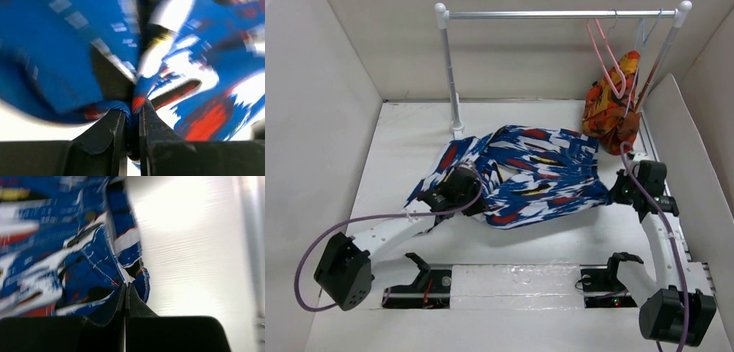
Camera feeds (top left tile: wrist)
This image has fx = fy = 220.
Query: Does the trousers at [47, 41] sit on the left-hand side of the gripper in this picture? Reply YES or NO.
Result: YES.
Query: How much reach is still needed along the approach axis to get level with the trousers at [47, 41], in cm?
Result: 2 cm.
